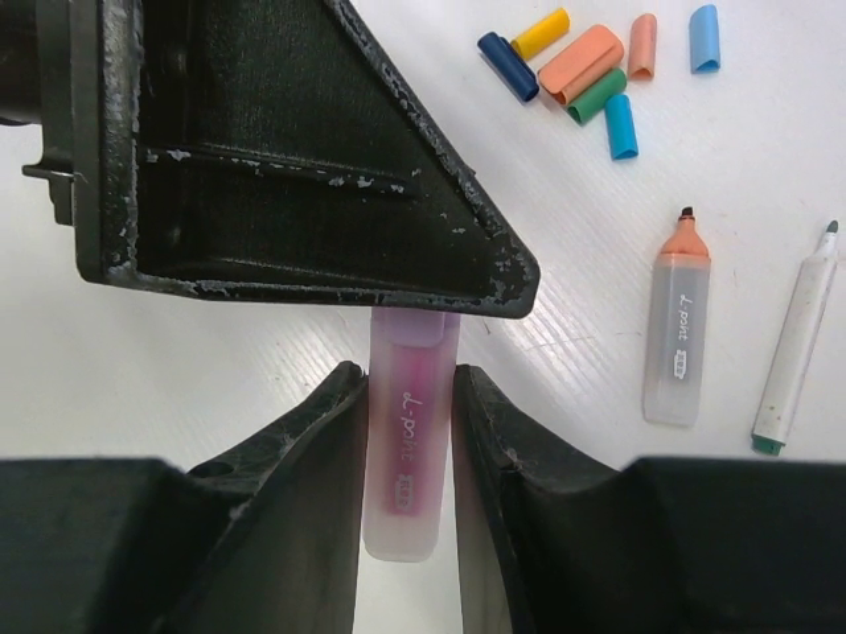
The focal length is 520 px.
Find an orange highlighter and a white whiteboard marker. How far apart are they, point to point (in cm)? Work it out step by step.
Orange highlighter: at (682, 264), depth ≈ 23.8 cm
White whiteboard marker: at (800, 329), depth ≈ 23.3 cm
Gap in the image plane ≈ 5.9 cm
Depth gap = 23.8 − 23.3 = 0.5 cm
Total distance = √(gap in the image plane² + depth gap²) = √(5.9² + 0.5²) = 5.9 cm
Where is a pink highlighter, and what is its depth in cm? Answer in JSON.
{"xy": [413, 342], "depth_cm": 13.1}
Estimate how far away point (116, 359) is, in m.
0.31
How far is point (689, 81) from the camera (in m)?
0.26
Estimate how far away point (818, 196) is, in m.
0.24
